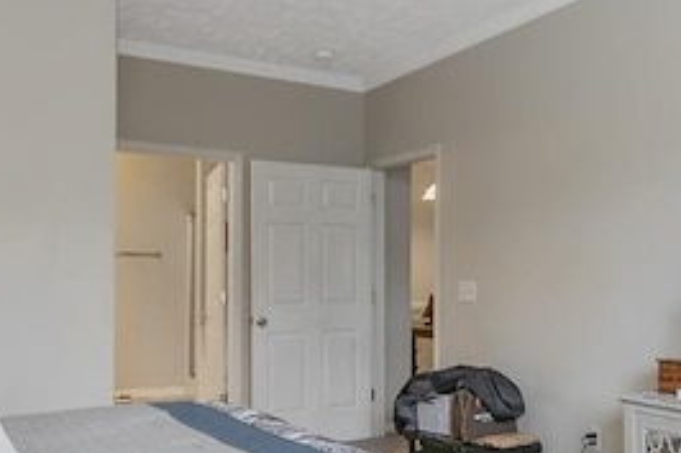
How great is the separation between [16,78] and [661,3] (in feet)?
9.22

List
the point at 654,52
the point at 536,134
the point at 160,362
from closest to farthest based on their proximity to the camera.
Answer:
the point at 654,52, the point at 536,134, the point at 160,362

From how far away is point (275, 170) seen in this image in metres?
5.67

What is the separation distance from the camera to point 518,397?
4.20 metres

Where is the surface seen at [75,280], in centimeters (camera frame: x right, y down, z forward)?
(-114, 25, 385)

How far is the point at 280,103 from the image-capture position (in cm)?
584

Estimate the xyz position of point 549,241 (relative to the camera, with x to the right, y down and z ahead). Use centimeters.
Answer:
(109, 8, 419)

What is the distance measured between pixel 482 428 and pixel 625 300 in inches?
40.7

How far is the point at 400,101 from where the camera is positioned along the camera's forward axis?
5.65 m

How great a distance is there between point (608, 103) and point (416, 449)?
207 cm

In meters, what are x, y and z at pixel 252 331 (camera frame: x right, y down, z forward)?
(-0.56, 0.71, 5.62)

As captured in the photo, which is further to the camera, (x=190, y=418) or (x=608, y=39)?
(x=608, y=39)

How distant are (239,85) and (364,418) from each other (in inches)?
96.3

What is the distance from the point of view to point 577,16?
4056mm

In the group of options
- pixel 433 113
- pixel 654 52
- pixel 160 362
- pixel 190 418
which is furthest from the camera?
pixel 160 362

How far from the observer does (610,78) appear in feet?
12.6

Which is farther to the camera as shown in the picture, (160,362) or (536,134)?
(160,362)

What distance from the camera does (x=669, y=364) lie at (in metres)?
3.22

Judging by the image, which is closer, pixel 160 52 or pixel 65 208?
pixel 65 208

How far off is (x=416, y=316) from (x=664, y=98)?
4.70 m

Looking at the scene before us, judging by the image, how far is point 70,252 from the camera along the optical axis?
385 centimetres

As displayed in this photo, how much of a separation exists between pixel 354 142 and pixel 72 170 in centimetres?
260

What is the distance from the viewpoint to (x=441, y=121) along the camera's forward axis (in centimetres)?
517
